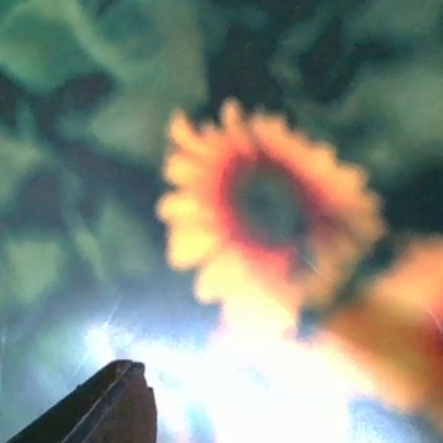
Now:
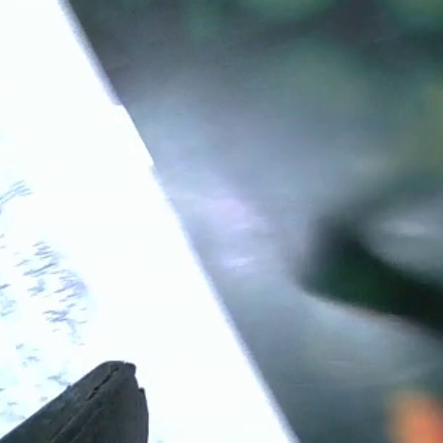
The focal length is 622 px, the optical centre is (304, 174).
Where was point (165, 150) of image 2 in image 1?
out of view
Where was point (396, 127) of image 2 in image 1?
out of view
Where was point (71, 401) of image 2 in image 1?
on the gripper
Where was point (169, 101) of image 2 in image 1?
out of view
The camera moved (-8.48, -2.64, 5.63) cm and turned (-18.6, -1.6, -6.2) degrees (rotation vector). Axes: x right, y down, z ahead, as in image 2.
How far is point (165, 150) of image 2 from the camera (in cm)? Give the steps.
Match in image 1: out of view, so can't triangulate
Depth by eye ≈ 12.3 cm
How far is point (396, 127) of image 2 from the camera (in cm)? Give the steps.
Match in image 1: out of view, so can't triangulate
Depth by eye ≈ 9.6 cm
